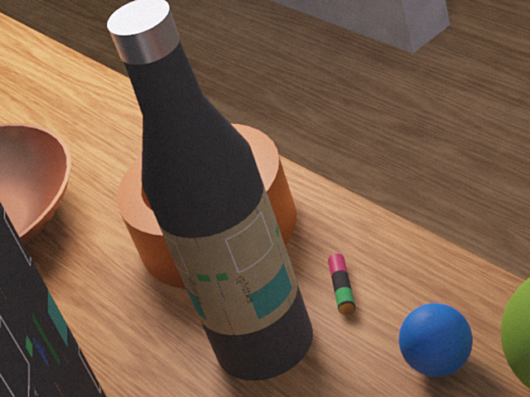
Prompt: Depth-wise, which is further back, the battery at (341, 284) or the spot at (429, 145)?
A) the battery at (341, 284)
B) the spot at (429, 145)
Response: B

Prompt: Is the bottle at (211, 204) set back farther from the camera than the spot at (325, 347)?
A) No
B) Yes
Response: A

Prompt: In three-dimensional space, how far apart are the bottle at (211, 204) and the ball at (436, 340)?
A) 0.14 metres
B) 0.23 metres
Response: A

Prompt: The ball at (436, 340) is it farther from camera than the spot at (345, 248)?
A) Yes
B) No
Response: B

